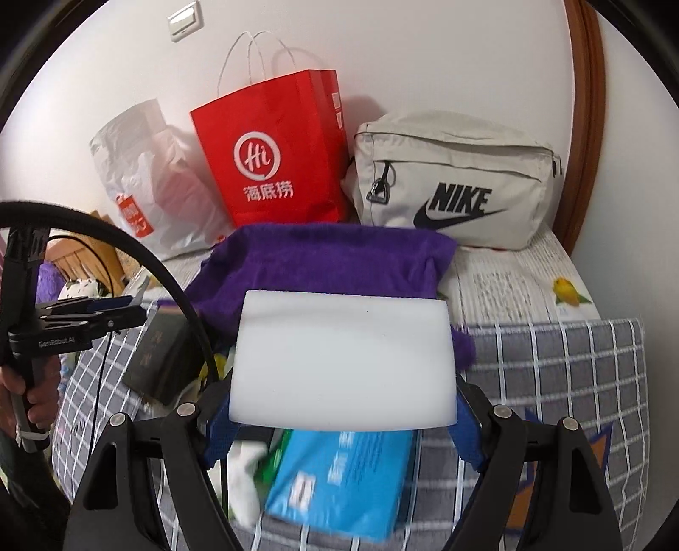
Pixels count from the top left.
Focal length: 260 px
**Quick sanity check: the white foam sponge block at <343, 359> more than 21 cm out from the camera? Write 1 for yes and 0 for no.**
0

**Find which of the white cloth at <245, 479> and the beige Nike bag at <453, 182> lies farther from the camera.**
The beige Nike bag.

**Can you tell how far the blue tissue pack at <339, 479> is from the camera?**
Approx. 14 cm.

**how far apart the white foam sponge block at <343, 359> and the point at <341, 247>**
Approx. 33 cm.

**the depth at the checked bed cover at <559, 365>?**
Approx. 20 cm.

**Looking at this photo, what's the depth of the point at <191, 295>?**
Approx. 34 cm.

